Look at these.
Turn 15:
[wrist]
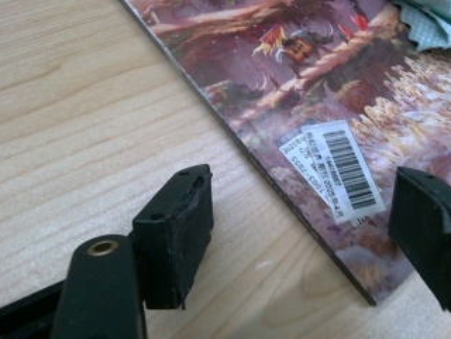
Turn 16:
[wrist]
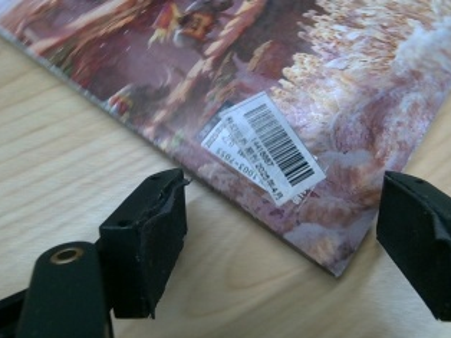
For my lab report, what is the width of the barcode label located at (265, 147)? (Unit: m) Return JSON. {"answer_m": 0.020}
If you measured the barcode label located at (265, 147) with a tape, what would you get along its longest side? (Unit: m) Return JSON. {"answer_m": 0.040}
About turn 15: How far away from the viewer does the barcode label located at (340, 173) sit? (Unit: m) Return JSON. {"answer_m": 0.113}
